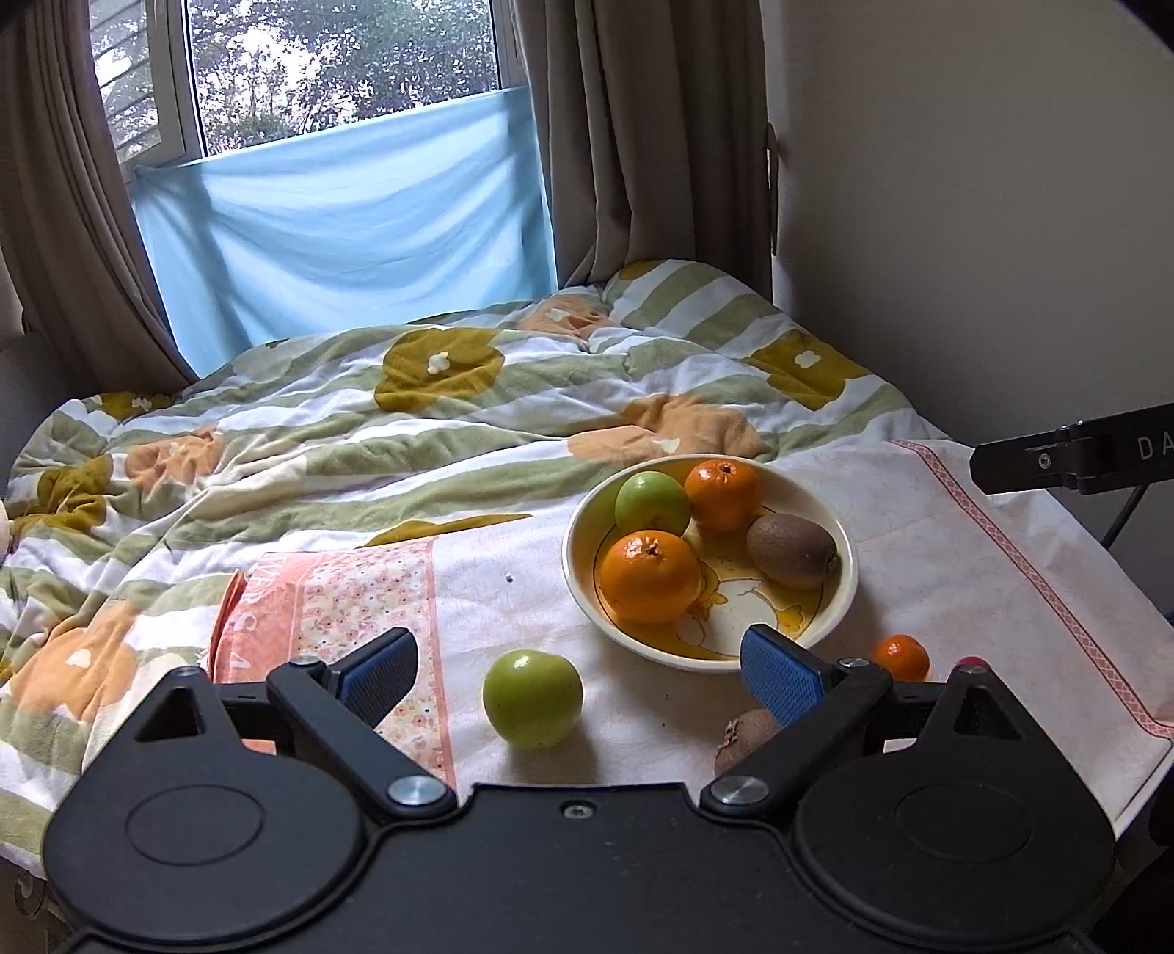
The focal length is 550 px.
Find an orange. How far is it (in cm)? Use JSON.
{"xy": [650, 574], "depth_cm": 31.6}
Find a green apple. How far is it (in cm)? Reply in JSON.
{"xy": [532, 693], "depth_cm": 27.0}
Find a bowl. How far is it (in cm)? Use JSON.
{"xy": [739, 597], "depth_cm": 35.4}
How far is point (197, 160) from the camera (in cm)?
98.5
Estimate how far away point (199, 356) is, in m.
1.314
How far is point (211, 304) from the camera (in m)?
1.252
